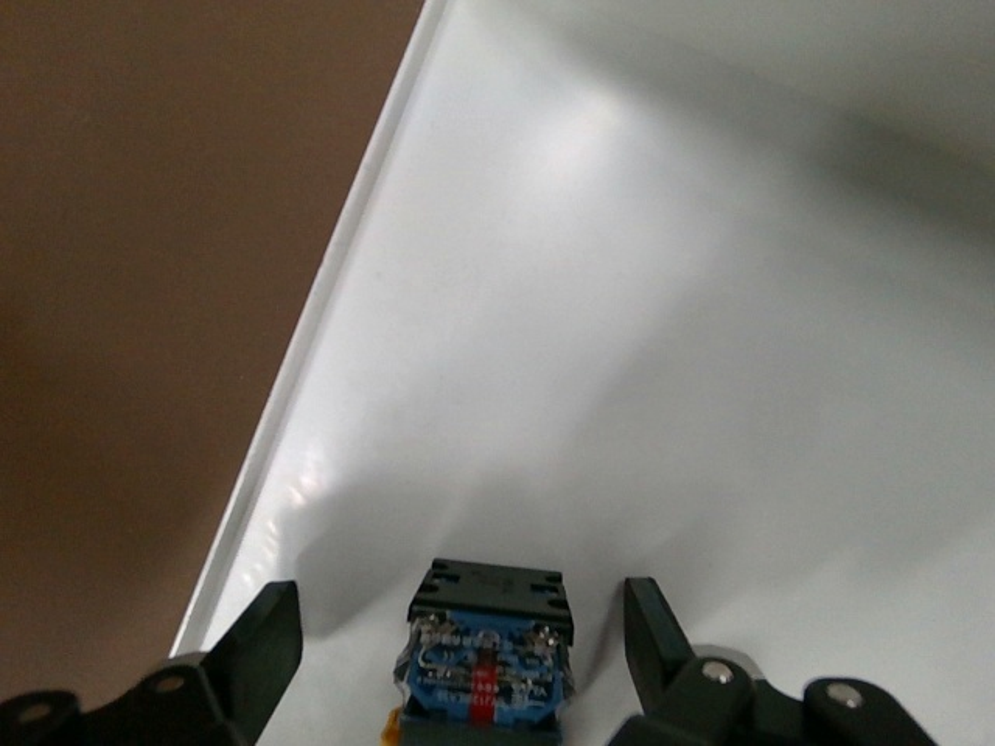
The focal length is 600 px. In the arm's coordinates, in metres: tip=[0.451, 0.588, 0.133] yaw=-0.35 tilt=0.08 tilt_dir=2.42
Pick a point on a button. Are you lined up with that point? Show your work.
Button: pixel (484, 644)
Where the gripper would land: (461, 594)
Error right in the image ~ 0.010 m
Error up in the image ~ 0.005 m (measured parallel to the ground, though from here the point appears below the landing spot)
Image right, in the arm's axes = (cos(yaw), sin(yaw)) = (cos(-0.35), sin(-0.35)) = (0.939, -0.343)
Image up, in the arm's axes = (-sin(yaw), cos(yaw)) = (0.343, 0.939)
Move = error right * image right + error up * image up = 0.010 * (0.939, -0.343) + 0.005 * (0.343, 0.939) = (0.011, 0.001) m
Target = tip + move = (0.451, 0.588) + (0.011, 0.001) = (0.462, 0.589) m
Length of the move = sqrt(0.011**2 + 0.001**2) = 0.011 m
Lined up (within 0.02 m)? 0.011 < 0.02, so yes
